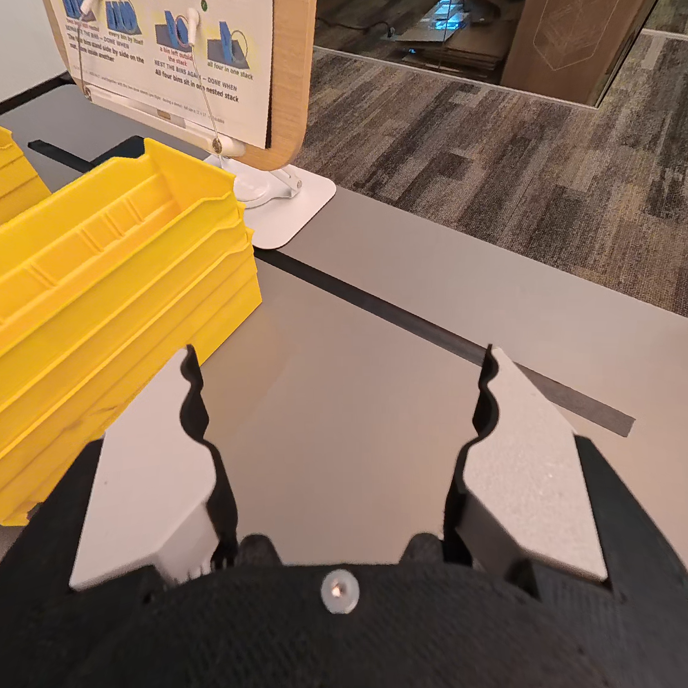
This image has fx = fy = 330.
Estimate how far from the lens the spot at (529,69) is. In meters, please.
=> 2.033 m
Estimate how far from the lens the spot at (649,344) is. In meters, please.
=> 0.354 m
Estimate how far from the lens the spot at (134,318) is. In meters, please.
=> 0.249 m
